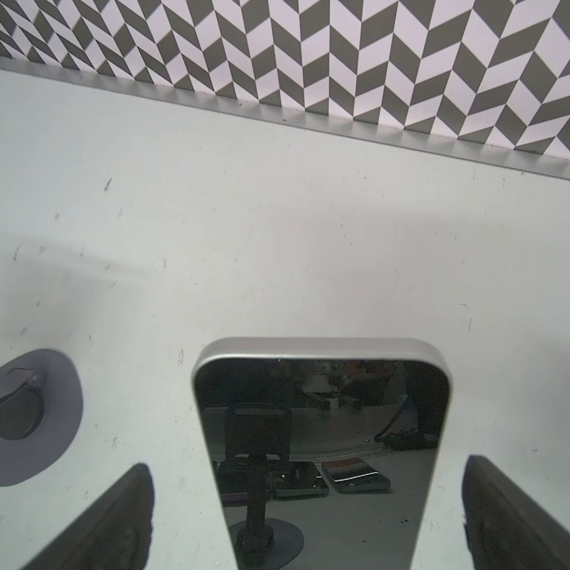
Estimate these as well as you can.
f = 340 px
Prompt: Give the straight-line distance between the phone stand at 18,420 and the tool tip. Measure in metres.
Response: 0.235

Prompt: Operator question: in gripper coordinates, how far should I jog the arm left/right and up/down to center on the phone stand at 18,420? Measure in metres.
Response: left 0.186, then down 0.094

